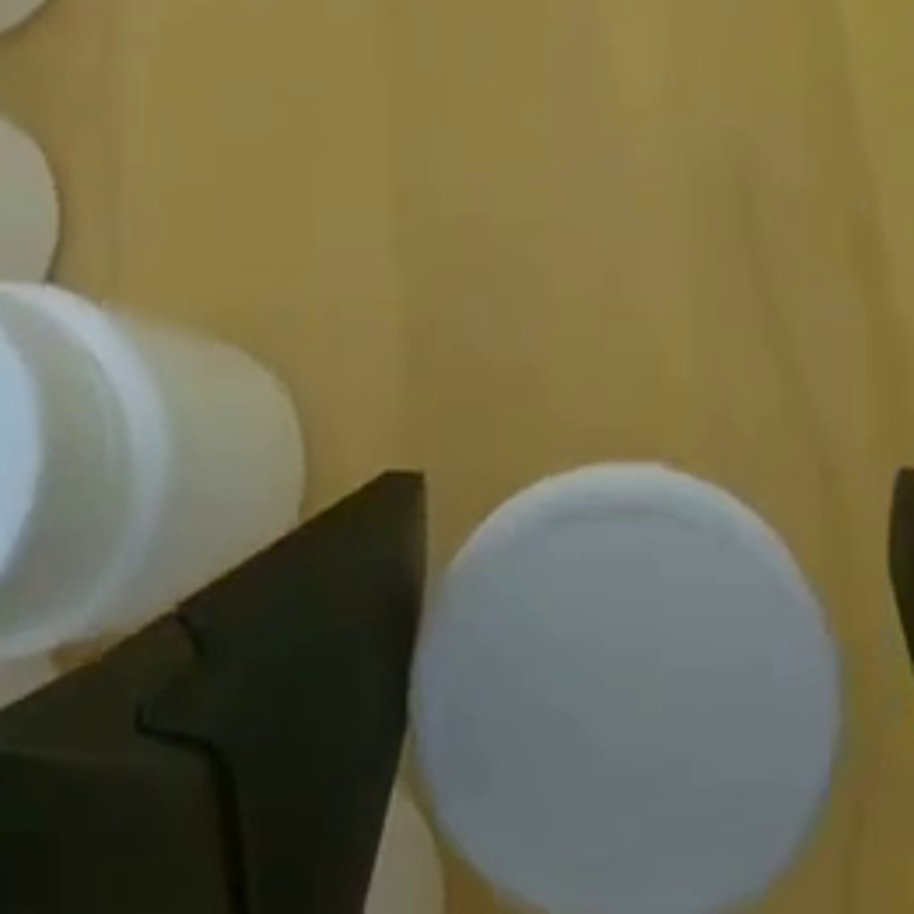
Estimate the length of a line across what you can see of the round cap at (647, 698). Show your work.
Real size ~ 3.5 cm
Edge pixels: (414, 698), (838, 698)
Size in pixels = 838 - 414 = 424 px
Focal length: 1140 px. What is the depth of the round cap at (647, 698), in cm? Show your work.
Depth = focal length * real size / size in pixels = 1140 * 3.5 / 424 = 9.4 cm
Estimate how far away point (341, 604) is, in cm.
7.8
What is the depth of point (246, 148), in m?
0.178
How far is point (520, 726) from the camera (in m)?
0.094
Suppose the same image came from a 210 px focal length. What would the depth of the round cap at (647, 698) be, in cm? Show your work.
Depth = focal length * real size / size in pixels = 210 * 3.5 / 424 = 1.7 cm
